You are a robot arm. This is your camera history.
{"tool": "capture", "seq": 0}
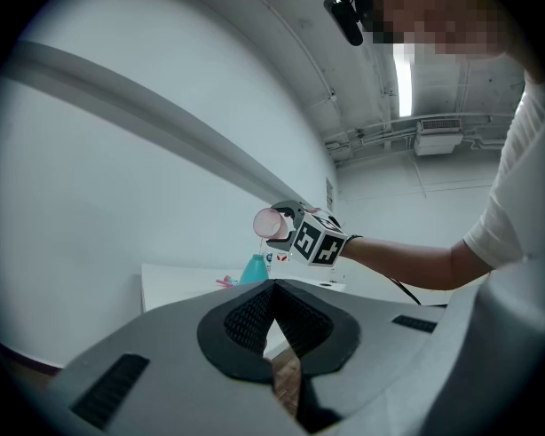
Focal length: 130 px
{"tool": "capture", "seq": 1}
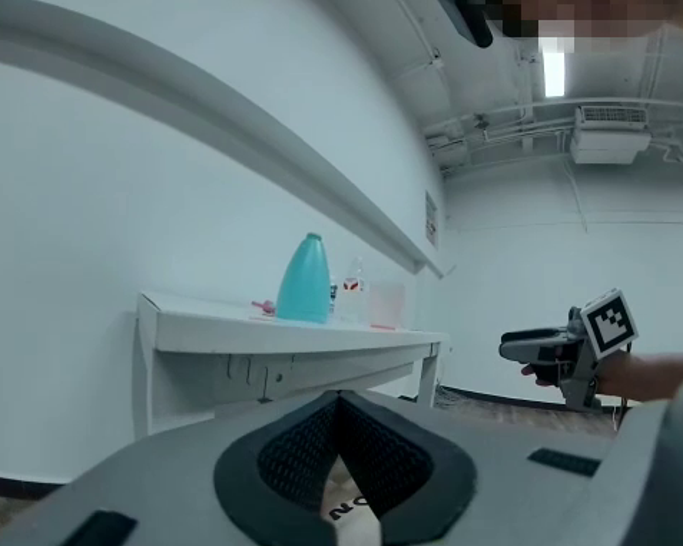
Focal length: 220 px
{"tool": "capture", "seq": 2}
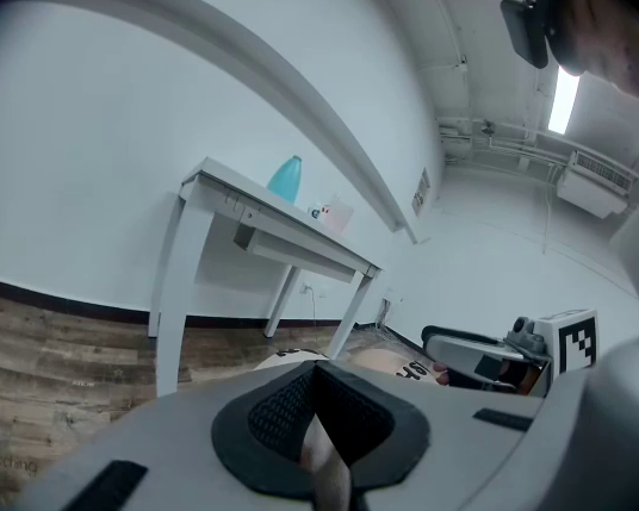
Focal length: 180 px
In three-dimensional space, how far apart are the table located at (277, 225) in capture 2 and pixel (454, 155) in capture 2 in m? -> roughly 3.409 m
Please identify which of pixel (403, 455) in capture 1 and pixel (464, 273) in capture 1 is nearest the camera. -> pixel (403, 455) in capture 1
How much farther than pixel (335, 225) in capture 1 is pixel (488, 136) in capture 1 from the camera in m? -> roughly 0.959 m
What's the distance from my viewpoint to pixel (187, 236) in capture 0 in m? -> roughly 0.648 m
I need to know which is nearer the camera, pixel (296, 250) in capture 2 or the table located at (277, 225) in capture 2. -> the table located at (277, 225) in capture 2
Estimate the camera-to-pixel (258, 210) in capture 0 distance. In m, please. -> roughly 1.082 m
